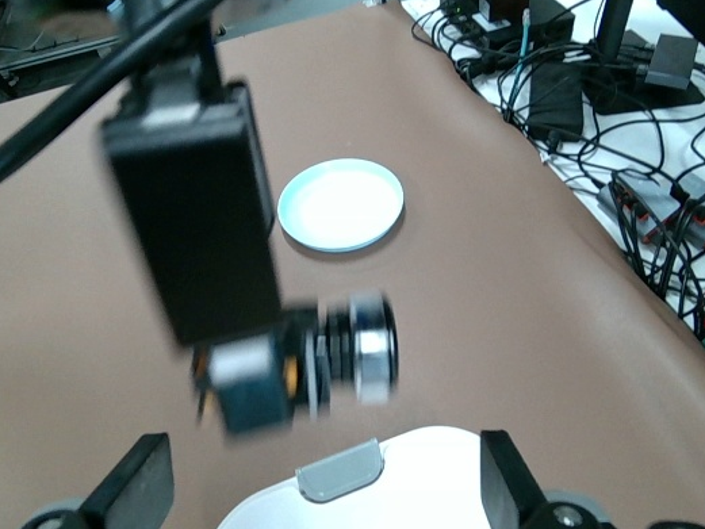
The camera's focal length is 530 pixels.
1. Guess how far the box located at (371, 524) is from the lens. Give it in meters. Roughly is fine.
0.37 m
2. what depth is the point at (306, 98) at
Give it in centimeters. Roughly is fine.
100 cm
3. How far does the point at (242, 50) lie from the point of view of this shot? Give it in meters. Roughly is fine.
1.15 m
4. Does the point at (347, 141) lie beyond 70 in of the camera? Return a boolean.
false
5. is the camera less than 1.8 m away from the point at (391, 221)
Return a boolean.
true
